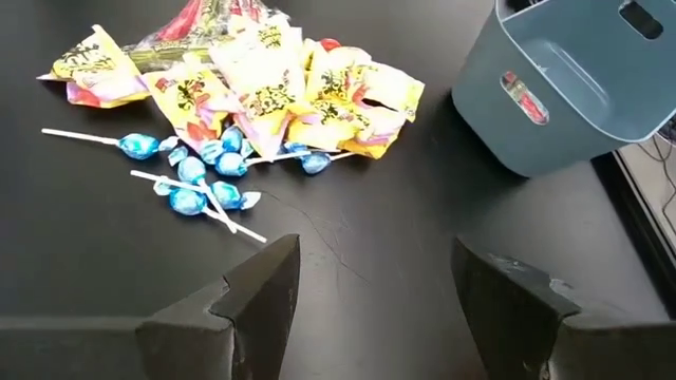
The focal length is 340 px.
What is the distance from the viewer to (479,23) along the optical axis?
1.673 feet

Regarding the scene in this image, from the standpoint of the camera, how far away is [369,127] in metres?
0.32

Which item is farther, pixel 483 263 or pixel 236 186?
pixel 236 186

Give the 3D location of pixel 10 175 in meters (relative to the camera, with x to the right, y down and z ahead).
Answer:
(-0.234, -0.011, 0.239)

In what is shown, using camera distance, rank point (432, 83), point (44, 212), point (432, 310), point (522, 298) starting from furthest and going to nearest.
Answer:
point (432, 83)
point (432, 310)
point (44, 212)
point (522, 298)

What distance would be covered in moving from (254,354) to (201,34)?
1.114ft

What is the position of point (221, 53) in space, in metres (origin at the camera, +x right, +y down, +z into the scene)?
(-0.107, -0.122, 0.301)

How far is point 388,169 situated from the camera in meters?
0.34

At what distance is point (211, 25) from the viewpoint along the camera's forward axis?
1.103 feet

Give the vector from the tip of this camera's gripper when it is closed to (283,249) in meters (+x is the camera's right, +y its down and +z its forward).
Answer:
(-0.026, -0.003, -0.017)

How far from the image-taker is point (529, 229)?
14.60 inches

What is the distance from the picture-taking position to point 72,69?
255mm

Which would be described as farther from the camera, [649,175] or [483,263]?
[649,175]

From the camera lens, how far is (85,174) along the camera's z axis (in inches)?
10.01

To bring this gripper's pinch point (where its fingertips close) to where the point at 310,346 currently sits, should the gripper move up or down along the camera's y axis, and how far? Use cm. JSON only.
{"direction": "down", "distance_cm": 9.7}

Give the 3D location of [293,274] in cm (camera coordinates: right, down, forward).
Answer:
(-1.3, 2.3, 9.3)

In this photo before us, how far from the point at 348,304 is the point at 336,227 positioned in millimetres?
65

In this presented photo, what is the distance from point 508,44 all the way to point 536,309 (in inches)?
12.26

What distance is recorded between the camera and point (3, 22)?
285 mm

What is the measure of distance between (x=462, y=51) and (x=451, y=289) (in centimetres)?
32.9

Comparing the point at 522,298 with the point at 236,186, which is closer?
the point at 522,298

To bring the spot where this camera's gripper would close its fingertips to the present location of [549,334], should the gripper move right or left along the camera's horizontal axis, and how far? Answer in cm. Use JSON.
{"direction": "right", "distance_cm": 2.8}

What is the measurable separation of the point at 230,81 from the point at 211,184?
94 millimetres

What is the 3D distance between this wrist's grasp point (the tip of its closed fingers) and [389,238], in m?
0.21

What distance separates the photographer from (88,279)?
0.23 meters

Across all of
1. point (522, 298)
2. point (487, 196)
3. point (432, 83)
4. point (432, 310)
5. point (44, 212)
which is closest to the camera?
point (522, 298)

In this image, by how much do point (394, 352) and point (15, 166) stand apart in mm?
312
